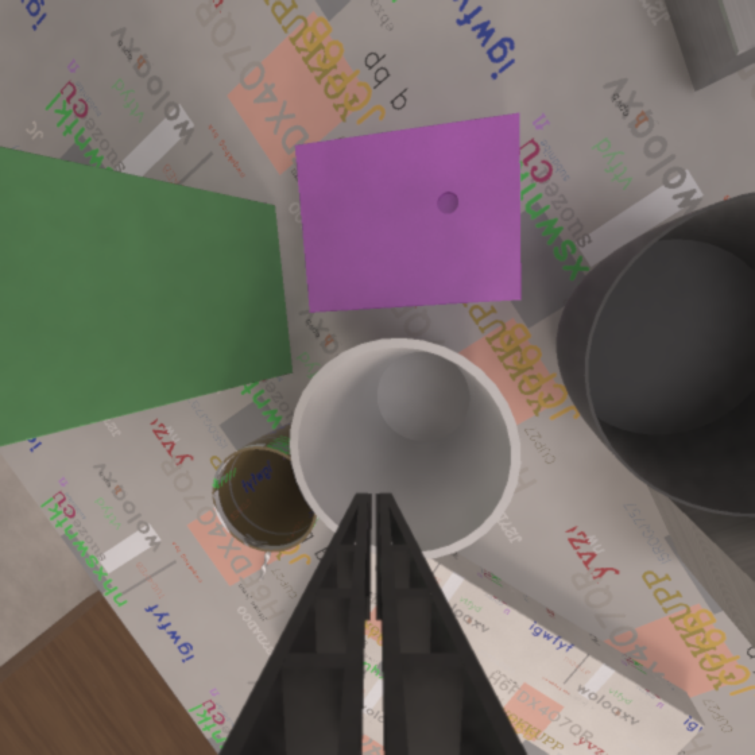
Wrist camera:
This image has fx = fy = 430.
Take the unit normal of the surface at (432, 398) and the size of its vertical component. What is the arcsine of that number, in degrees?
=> 90
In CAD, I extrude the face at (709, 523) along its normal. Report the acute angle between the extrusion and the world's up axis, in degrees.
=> 90
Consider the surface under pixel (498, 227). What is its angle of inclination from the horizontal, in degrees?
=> 0
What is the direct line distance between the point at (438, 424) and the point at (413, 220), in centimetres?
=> 10.4
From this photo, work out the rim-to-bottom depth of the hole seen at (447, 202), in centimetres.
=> 0.4
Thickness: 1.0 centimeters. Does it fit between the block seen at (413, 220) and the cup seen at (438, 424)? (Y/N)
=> Y
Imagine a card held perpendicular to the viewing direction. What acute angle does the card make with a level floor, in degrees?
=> 15
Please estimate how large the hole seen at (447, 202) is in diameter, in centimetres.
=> 0.9
